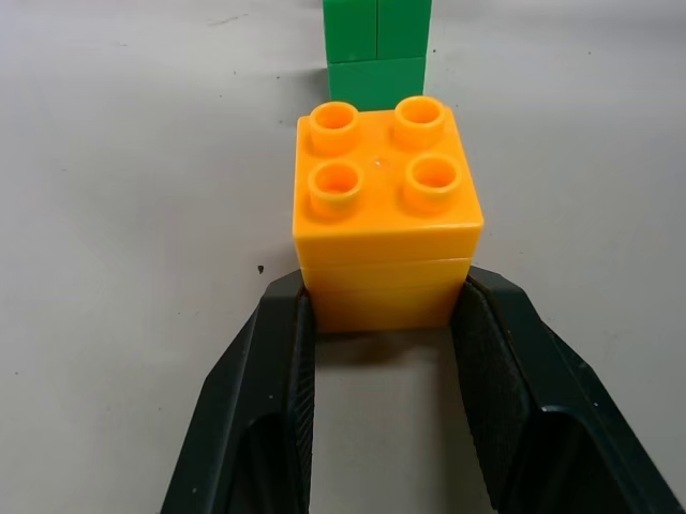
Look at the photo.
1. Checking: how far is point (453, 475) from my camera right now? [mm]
79
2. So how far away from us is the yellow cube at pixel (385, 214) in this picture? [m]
0.075
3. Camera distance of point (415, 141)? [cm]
8.3
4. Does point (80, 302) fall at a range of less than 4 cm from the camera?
No
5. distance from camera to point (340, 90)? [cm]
13.9
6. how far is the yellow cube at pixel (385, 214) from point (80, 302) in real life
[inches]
3.4
